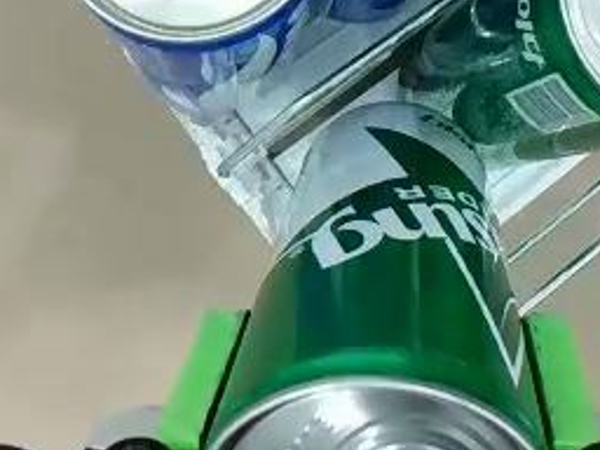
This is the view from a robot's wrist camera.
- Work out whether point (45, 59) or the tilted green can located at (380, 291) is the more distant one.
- point (45, 59)
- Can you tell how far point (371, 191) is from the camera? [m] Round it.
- approx. 0.15 m
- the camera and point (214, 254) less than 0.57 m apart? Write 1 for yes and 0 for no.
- 1
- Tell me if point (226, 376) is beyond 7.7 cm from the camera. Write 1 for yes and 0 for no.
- 1
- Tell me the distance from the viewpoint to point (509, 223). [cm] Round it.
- approx. 29 cm
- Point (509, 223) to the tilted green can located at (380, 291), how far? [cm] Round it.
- approx. 19 cm
